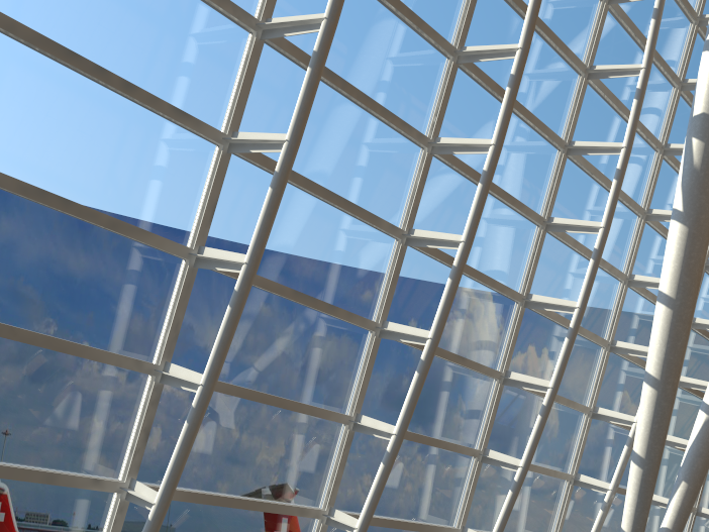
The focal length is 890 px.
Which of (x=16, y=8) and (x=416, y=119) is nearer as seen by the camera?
(x=16, y=8)

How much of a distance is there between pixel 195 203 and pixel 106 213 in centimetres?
91

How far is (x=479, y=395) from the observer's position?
1193 centimetres

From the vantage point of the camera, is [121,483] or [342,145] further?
[342,145]

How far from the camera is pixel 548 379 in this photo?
13.1m

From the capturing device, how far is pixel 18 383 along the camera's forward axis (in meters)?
7.37

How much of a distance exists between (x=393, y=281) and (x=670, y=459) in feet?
29.8

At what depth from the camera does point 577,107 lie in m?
12.7

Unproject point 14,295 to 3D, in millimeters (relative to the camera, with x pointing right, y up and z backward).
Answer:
(-2724, -246, -7306)

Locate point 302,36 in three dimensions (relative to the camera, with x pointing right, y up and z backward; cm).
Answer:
(-50, 224, -919)

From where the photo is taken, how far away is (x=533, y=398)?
508 inches

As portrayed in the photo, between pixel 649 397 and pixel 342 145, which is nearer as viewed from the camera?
pixel 342 145

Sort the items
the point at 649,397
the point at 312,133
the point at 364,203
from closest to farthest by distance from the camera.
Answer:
the point at 312,133, the point at 364,203, the point at 649,397

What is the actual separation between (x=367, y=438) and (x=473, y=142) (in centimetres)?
362

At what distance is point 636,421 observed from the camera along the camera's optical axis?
13.4 m

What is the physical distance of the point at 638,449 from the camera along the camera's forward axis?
12.2 m

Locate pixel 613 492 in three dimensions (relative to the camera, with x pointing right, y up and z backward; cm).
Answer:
(401, -348, -1332)

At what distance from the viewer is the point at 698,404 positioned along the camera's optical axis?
17186 millimetres

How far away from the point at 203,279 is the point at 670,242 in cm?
684

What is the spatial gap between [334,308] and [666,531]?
7042mm

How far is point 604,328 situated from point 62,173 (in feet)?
30.8

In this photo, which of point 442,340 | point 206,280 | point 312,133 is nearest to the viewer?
point 206,280

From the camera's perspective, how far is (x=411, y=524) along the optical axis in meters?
11.1
